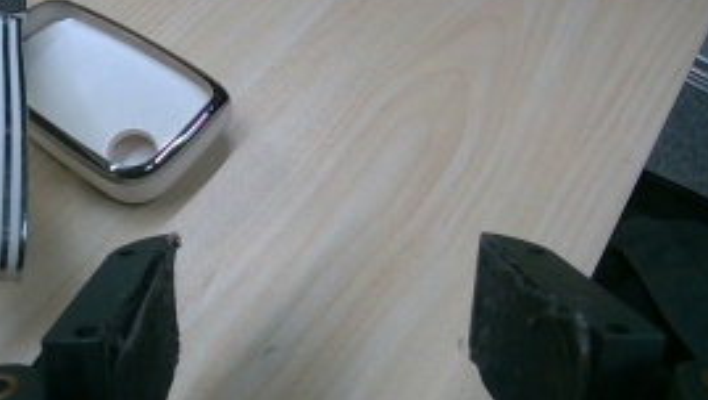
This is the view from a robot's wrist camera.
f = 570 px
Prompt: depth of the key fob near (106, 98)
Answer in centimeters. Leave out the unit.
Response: 14.2

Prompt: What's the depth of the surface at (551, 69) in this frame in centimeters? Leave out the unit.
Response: 19.8

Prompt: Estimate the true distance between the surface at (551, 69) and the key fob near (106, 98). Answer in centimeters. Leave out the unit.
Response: 14.0

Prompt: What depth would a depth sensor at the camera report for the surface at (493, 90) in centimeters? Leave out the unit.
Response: 18.9

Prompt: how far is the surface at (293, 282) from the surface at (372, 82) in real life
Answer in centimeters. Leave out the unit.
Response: 7.1

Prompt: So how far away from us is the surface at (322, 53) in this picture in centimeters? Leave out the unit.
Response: 18.3

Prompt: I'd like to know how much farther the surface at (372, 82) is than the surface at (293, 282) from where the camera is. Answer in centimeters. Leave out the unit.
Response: 3.8

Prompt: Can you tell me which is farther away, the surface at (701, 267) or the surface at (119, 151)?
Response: surface at (701, 267)

